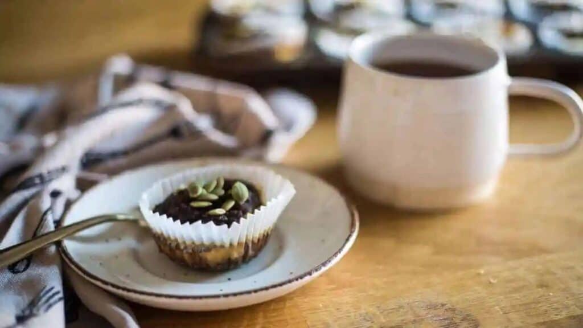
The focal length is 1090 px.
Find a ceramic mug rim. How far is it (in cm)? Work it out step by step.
Location: (385, 37)
Opposite edges: (349, 50), (505, 58)
Apparent size = √((505 - 349)² + (58 - 50)²) = 156 px
Real size ≈ 8.9 cm
Depth = focal length · real size / apparent size = 1090 · 8.9 / 156 = 62.2 cm
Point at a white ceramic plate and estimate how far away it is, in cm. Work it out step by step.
Location: (191, 287)
Opposite edges: (61, 250), (354, 238)
Apparent size = √((354 - 61)² + (250 - 238)²) = 293 px
Real size ≈ 14.7 cm
Depth = focal length · real size / apparent size = 1090 · 14.7 / 293 = 54.7 cm
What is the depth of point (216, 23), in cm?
81.7
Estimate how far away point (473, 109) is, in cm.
58.2
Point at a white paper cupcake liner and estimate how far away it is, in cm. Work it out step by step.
Location: (209, 230)
Opposite edges: (143, 214), (294, 193)
Apparent size = √((294 - 143)² + (214 - 193)²) = 152 px
Real size ≈ 7.7 cm
Depth = focal length · real size / apparent size = 1090 · 7.7 / 152 = 55.2 cm
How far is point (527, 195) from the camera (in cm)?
62.6
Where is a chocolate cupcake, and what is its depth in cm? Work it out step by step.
Location: (216, 214)
Opposite edges: (150, 227), (292, 195)
Apparent size = √((292 - 150)² + (227 - 195)²) = 146 px
Real size ≈ 7.2 cm
Depth = focal length · real size / apparent size = 1090 · 7.2 / 146 = 53.8 cm
